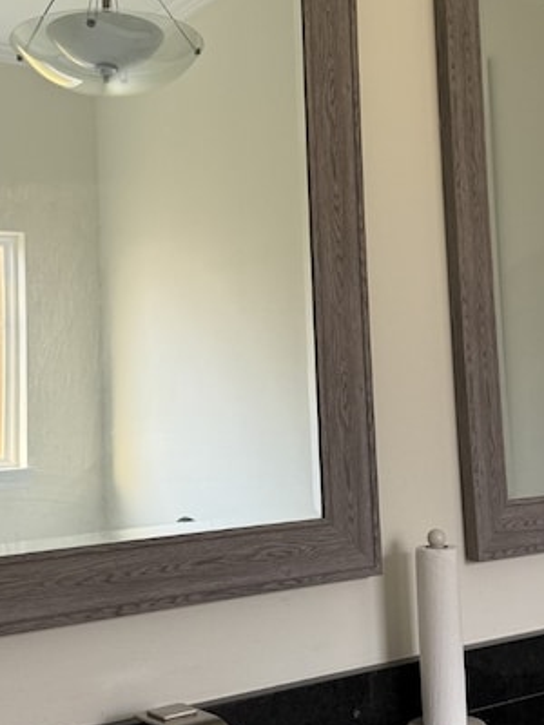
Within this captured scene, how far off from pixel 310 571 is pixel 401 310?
41 cm

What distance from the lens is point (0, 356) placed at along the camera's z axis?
4.26 ft

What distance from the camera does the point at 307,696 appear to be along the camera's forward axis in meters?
1.48

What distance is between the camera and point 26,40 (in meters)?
1.34

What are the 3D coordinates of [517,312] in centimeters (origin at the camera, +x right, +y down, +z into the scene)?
(39, -8, 175)

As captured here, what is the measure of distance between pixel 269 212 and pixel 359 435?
334 mm

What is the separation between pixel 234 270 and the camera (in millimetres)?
1476

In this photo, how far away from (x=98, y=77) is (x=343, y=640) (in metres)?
0.82

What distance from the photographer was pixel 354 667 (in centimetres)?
155

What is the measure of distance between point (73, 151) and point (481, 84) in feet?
2.33

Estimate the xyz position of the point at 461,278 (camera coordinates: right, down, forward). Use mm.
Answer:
(290, -129, 1681)

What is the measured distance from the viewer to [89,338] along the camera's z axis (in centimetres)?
135

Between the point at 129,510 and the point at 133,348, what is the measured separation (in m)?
0.20

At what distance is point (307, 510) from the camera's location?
4.93 feet

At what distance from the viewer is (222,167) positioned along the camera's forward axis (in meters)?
1.48

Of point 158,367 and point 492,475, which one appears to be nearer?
point 158,367

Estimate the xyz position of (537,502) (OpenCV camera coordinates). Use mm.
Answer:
(413, 218, 1723)

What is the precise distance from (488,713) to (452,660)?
20cm

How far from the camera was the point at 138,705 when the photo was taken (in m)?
1.37

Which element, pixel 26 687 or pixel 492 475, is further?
pixel 492 475

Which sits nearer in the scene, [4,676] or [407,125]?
[4,676]
